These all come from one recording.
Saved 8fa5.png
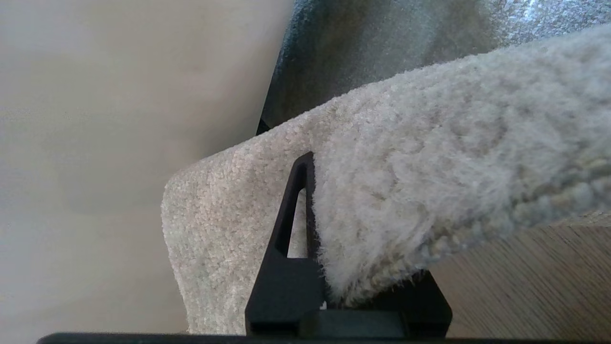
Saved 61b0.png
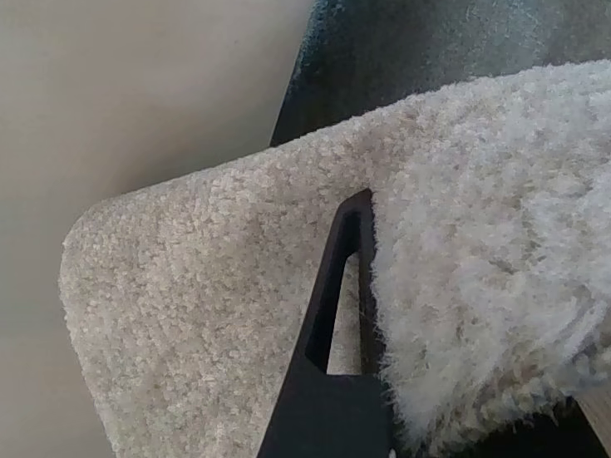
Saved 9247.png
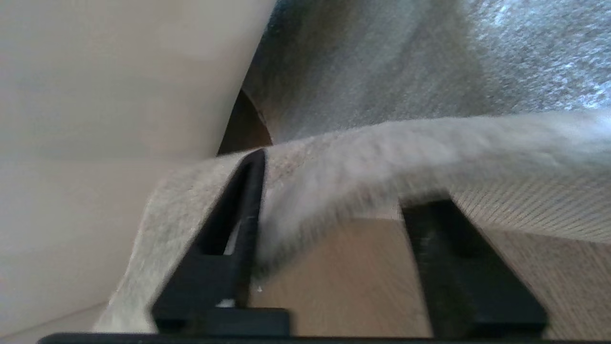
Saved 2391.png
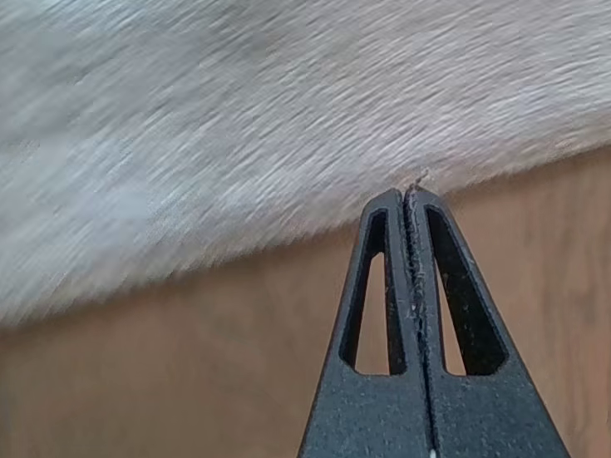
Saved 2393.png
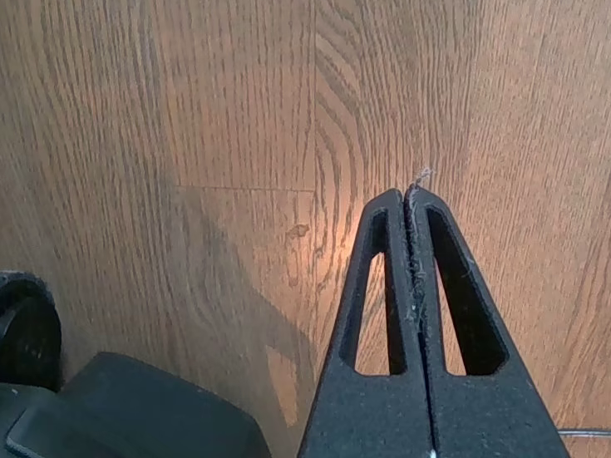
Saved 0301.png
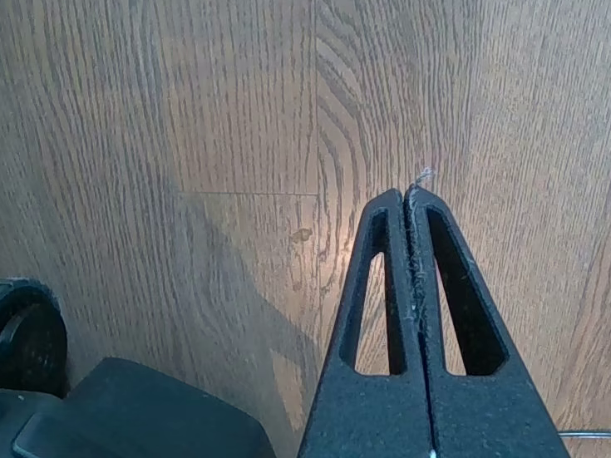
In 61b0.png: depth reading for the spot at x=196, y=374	0.173 meters.
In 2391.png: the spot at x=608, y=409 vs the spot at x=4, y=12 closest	The spot at x=4, y=12.
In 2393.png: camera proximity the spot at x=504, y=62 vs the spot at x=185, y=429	The spot at x=504, y=62.
